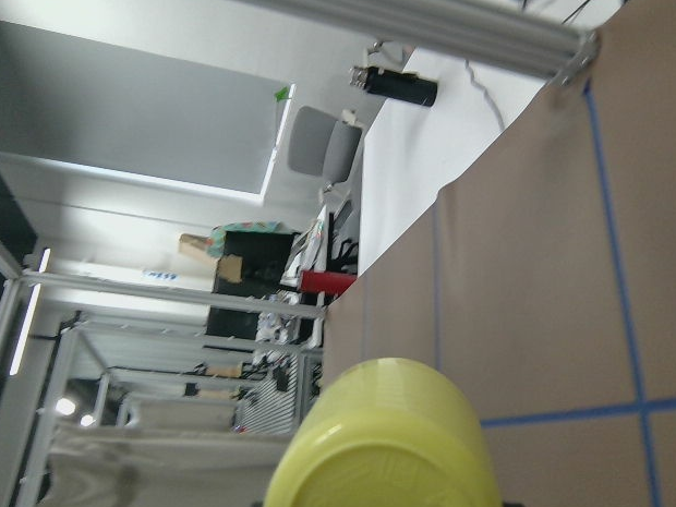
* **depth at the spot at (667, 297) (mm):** 434
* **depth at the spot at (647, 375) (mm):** 444
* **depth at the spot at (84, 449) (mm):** 1830
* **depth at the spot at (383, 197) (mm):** 1589
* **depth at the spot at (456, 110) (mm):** 1156
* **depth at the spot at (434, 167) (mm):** 1225
